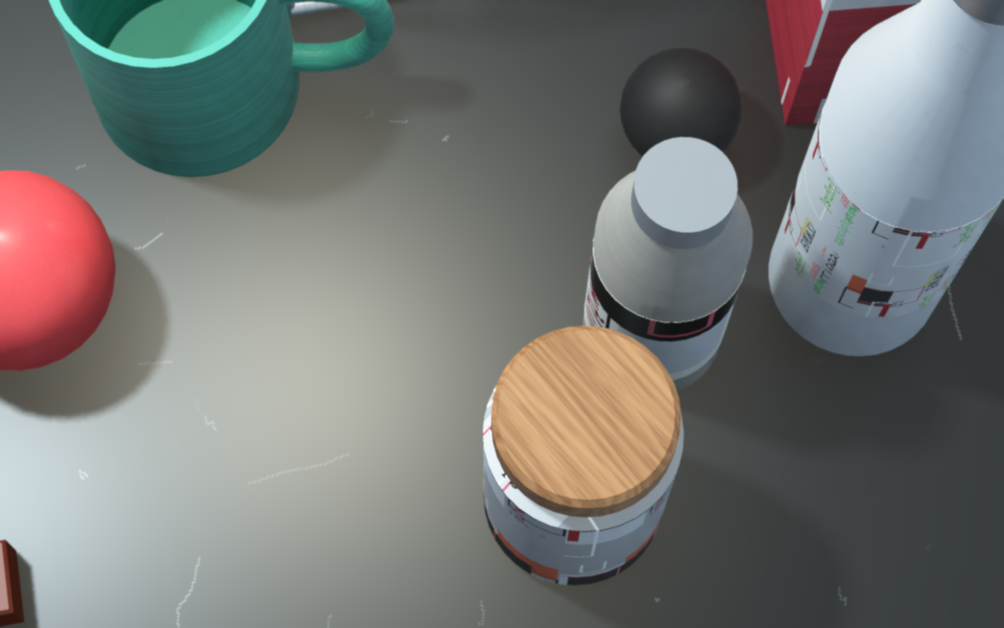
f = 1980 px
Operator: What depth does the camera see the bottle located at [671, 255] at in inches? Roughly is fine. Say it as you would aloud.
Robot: twenty-three inches
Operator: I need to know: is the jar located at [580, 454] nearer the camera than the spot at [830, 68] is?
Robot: yep
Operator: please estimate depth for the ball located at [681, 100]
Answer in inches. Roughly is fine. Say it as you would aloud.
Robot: twenty-seven inches
